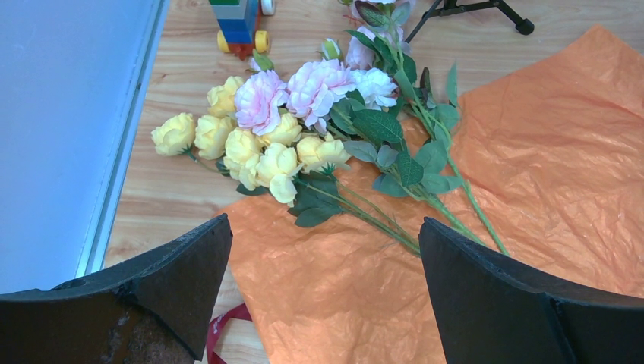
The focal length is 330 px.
Question: Turned upside down by a half turn, would the image show the orange-yellow paper near x=548, y=149 in its right half?
Answer: no

Question: If you scatter-plot the objects' pixel coordinates on matplotlib's default y-up axes without inverting them, which of the dark red ribbon near x=240, y=312 or the toy block car near x=242, y=26 is plotted lower?
Answer: the toy block car

